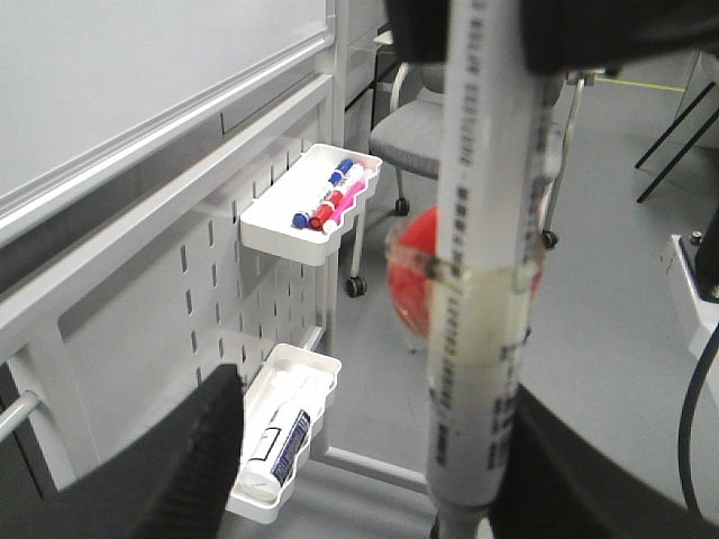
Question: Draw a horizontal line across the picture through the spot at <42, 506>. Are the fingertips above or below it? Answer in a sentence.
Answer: In the picture, the fingertips are above the spot at <42, 506>.

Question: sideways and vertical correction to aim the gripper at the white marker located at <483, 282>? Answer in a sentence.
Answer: Move the gripper 1.7 centimetres to the right and 4.1 centimetres up.

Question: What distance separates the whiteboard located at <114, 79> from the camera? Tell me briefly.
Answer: About 30.7 centimetres.

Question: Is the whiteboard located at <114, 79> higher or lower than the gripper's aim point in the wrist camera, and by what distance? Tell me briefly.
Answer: Roughly 5.1 centimetres up.

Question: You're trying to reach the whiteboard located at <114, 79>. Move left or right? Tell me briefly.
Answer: From what I can see, left.

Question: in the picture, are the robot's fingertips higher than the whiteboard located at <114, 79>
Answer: No.

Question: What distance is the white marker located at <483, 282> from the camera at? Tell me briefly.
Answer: Somewhere near 7.5 centimetres.

